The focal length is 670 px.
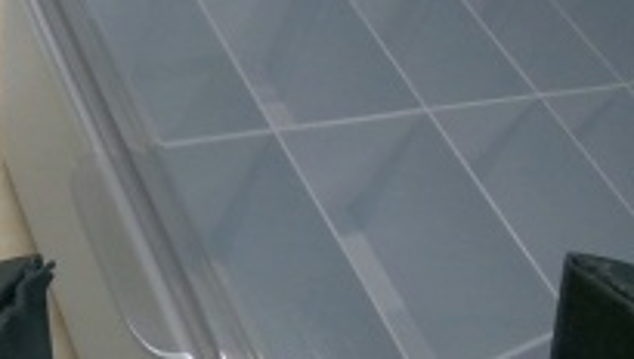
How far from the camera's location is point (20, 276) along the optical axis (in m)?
0.085

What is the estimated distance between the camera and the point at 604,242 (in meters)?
0.211

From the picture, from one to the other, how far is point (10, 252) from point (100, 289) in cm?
5.4

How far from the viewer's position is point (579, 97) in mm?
251

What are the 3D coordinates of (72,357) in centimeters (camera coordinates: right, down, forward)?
(-6.8, 4.9, 17.8)

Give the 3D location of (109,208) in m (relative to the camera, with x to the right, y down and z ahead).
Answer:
(-0.039, 0.005, 0.123)

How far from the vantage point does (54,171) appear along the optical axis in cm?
16.2

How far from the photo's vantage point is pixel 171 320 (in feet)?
0.371

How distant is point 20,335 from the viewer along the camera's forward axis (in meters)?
0.080

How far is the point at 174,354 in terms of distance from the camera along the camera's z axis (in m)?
0.113

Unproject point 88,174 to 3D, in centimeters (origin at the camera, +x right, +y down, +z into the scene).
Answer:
(-4.5, -0.1, 12.9)

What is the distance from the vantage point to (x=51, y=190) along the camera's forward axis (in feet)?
0.548

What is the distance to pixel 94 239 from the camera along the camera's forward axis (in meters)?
0.133
